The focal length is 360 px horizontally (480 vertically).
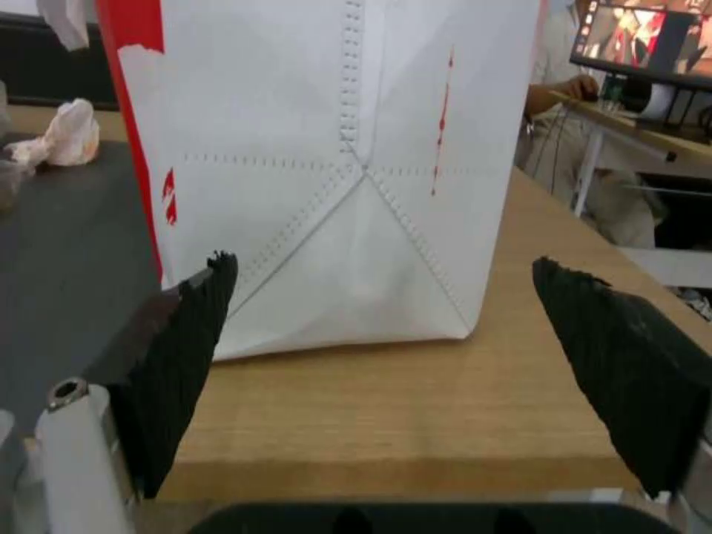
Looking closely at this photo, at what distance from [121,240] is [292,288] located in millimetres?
202

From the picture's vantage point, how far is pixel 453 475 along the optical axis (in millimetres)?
198

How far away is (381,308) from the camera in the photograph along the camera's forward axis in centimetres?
22.6

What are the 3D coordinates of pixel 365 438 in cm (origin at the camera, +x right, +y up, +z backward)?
(0.4, -7.0, -20.0)

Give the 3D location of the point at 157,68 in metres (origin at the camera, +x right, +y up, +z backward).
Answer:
(-0.096, 0.072, -0.171)

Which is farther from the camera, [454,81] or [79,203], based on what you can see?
[79,203]

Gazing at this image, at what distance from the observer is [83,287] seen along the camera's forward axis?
10.37 inches

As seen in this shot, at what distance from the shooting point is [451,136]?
0.662 feet

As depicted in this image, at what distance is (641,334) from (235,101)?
17.4 cm

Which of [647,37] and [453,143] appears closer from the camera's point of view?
[453,143]

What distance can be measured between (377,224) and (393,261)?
21mm

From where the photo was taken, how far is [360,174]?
19.6cm

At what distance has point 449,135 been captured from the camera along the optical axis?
201 millimetres

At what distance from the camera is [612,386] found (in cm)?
9.1

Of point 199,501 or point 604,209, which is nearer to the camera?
point 199,501

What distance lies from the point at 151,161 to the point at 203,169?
0.03 m

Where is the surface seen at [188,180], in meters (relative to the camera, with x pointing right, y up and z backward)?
(-0.088, 0.034, -0.186)

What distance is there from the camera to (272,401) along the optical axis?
0.687ft

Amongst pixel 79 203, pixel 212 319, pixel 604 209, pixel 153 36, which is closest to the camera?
pixel 212 319

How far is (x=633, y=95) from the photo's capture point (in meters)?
1.15

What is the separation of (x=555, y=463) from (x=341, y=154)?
18.0cm

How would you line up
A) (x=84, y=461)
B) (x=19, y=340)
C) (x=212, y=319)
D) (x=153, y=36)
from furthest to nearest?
(x=19, y=340), (x=153, y=36), (x=212, y=319), (x=84, y=461)

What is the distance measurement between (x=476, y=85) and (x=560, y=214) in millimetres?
363
